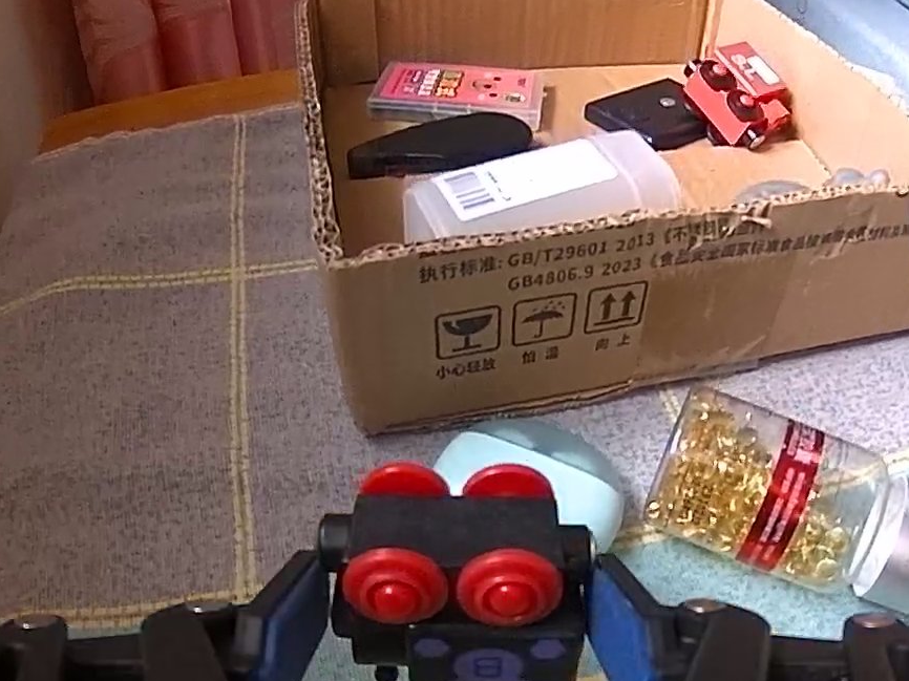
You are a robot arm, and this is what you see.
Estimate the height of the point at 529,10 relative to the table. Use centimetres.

4.6cm

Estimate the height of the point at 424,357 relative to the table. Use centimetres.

3.6cm

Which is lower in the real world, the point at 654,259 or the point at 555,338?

The point at 555,338

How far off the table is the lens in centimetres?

21.1cm

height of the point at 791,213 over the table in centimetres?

7.5cm

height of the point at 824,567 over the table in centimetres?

2.5cm

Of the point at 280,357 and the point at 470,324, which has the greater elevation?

The point at 470,324

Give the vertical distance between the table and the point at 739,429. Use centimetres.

4.2cm

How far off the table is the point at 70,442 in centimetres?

0.0cm

